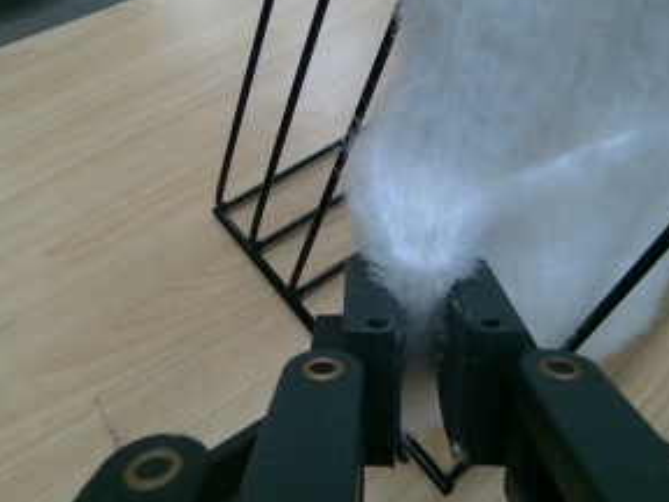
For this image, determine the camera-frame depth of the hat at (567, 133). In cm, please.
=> 9.6 centimeters
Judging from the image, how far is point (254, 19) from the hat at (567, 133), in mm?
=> 301 millimeters
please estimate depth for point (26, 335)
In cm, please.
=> 21.3 centimeters
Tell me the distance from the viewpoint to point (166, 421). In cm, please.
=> 19.0 centimeters
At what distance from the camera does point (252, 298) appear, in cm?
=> 21.8 centimeters
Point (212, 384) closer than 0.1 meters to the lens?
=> No
